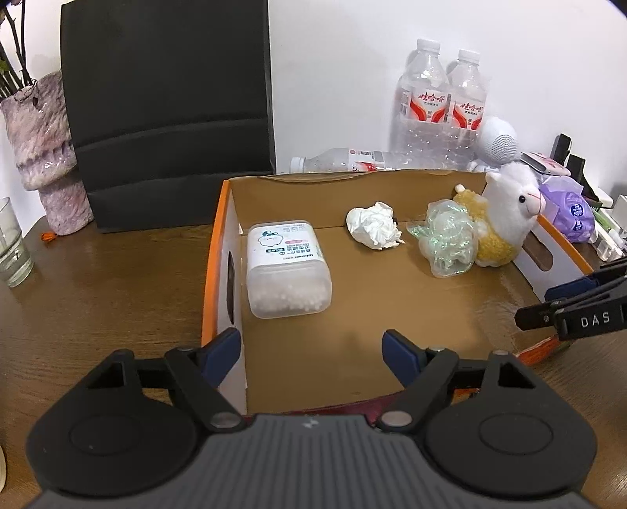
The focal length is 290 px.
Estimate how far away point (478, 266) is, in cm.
28.0
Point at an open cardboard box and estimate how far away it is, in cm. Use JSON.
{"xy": [219, 250], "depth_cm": 19.5}
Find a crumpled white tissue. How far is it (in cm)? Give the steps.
Position in the image: (374, 225)
Edge pixels: (350, 234), (395, 222)
Size in pixels = sqrt((395 - 350)^2 + (234 - 222)^2) = 47 px
Physical size: about 4.8 cm
Distance = focal length * physical size / size in pixels = 290 * 4.8 / 47 = 29.6 cm
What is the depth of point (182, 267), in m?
0.278
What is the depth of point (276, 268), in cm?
21.8
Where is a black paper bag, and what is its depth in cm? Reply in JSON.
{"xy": [168, 98], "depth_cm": 23.5}
